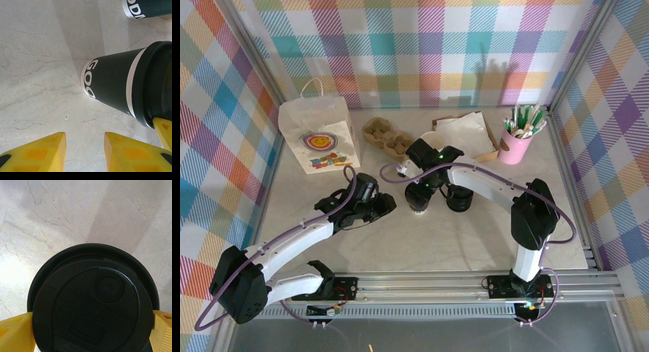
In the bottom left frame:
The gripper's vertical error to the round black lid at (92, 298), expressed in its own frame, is 0.02 m up.
